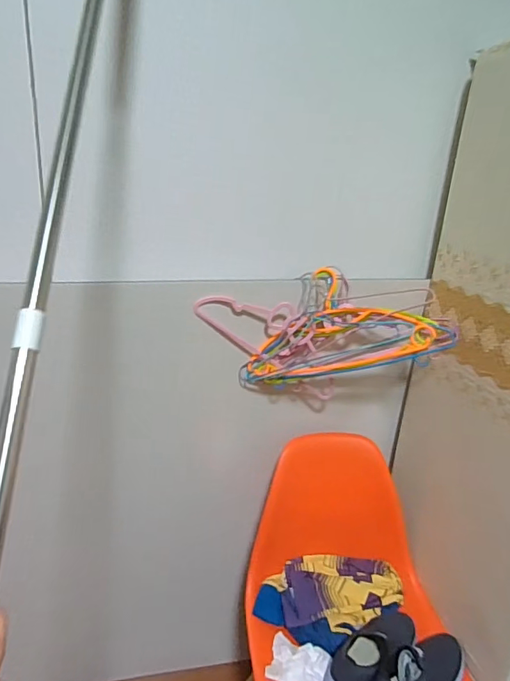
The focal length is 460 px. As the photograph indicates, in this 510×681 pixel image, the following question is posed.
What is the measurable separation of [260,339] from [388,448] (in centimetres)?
56.0

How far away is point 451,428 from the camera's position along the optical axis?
3.501ft

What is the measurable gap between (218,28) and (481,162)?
1.956 feet

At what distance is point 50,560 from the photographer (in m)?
1.38

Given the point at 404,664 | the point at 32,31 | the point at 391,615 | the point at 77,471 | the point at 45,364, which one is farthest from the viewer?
the point at 77,471

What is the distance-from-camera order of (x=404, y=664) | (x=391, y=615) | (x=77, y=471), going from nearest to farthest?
(x=404, y=664)
(x=391, y=615)
(x=77, y=471)

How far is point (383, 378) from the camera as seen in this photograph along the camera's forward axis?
4.271 feet

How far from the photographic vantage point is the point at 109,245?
1008mm

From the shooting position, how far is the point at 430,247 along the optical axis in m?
1.14

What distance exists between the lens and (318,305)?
1.05 m

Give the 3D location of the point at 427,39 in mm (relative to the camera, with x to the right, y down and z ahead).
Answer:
(364, -636, 1025)

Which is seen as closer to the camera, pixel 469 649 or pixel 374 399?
pixel 469 649

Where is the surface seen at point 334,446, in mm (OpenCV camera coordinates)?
(205, 276, 1203)

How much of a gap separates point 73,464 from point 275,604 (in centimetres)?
73.3

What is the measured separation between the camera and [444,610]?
1.08 meters

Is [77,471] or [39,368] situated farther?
[77,471]

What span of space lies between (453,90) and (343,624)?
1.20 m

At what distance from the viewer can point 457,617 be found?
41.33 inches

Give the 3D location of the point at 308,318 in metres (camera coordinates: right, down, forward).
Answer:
(0.114, -0.045, 1.011)

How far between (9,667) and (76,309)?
3.483 ft

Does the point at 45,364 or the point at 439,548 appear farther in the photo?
the point at 45,364

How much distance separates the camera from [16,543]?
1325 millimetres

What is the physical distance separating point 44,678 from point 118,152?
1481mm
